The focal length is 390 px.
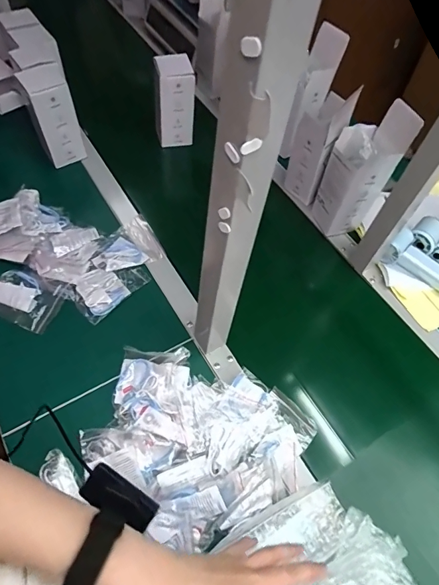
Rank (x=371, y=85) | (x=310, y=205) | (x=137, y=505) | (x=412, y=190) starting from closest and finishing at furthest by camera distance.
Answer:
1. (x=137, y=505)
2. (x=412, y=190)
3. (x=310, y=205)
4. (x=371, y=85)

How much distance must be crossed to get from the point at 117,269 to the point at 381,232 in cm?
45.4

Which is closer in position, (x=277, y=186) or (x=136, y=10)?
(x=277, y=186)

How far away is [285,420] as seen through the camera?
0.57 meters

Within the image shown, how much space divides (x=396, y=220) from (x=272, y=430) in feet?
1.24

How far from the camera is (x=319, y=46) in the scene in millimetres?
730

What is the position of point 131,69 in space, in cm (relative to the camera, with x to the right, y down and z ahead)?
(-34.5, -87.5, 151.8)

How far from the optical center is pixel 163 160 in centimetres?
90.0

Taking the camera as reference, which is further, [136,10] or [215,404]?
[136,10]

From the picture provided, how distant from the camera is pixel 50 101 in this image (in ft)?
2.25

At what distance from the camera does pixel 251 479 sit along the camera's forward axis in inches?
18.92

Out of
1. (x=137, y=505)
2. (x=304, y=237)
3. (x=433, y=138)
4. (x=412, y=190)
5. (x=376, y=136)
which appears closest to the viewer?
(x=137, y=505)

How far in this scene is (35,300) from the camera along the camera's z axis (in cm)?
63.4

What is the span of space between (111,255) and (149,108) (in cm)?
36.8

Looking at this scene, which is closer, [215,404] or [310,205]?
[215,404]

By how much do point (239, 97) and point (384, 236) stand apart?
46.2 centimetres

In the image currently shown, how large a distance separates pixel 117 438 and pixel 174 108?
63.7 cm

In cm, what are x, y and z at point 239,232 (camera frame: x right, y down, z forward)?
(1.9, -5.8, 37.4)

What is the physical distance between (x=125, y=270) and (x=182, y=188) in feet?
1.29

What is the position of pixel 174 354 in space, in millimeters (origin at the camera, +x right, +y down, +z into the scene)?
(-69, 95, 593)

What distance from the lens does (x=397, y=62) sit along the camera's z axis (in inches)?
74.79

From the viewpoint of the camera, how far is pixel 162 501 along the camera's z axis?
469mm

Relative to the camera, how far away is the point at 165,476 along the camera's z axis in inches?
19.42
